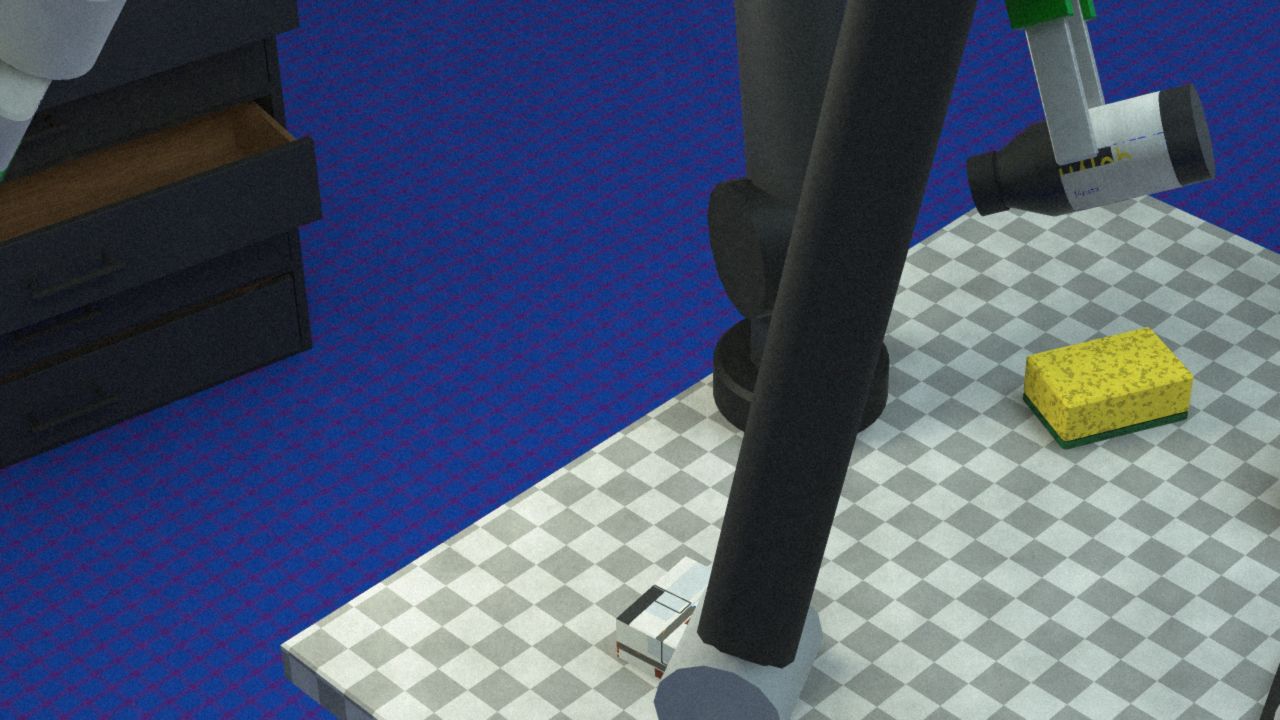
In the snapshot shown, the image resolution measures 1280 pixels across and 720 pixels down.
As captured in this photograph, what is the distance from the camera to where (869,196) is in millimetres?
1046

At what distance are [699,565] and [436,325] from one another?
5.692 feet

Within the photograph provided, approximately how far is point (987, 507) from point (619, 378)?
1.539 metres

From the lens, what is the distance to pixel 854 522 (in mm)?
1523

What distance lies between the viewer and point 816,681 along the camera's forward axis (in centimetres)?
141.1

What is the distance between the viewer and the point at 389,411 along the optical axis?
3004mm

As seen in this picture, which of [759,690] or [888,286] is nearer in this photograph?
[888,286]

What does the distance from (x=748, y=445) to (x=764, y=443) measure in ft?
0.049

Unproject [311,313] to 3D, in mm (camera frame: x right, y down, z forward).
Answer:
(-424, -60, 3173)

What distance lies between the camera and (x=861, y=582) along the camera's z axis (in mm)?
1478

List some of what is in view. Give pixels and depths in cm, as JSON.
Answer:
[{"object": "bottle", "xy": [1121, 168], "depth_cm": 116.2}]

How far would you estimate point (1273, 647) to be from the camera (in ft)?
4.682

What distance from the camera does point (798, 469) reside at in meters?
1.147

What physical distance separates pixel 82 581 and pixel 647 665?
4.888ft

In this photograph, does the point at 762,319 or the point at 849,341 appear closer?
the point at 849,341

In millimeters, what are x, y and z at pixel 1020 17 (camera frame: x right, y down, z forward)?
(178, -160, 1151)

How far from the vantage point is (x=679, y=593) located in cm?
142.6

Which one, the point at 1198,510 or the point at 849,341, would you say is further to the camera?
the point at 1198,510
